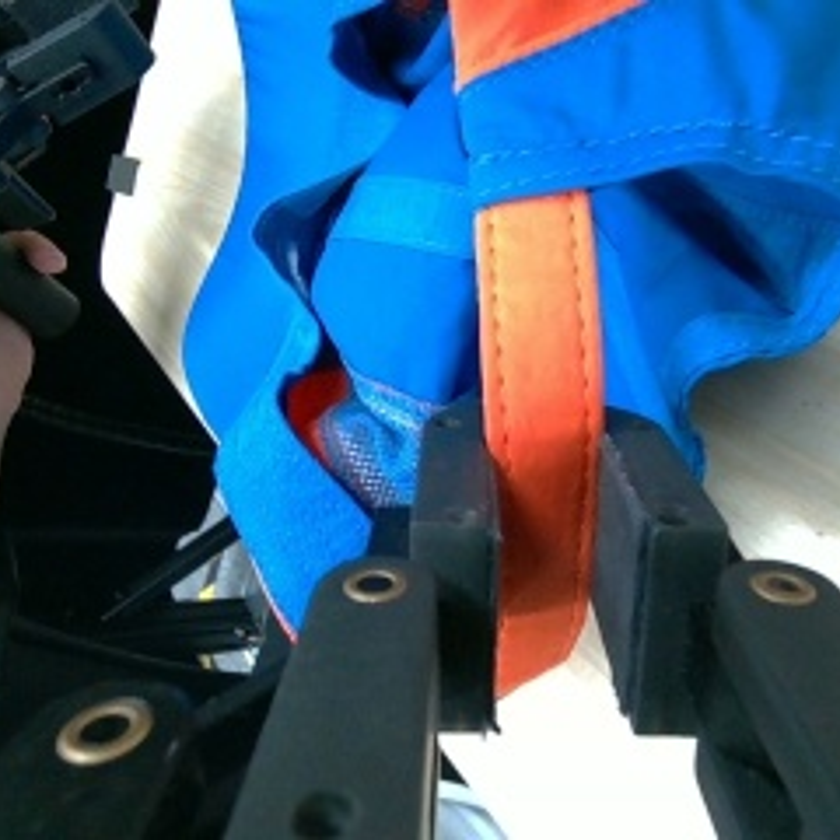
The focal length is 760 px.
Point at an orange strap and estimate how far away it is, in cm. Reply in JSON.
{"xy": [537, 330], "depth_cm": 9.1}
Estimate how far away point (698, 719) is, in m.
0.078
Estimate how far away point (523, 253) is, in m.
0.090
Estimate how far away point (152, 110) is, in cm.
40.4
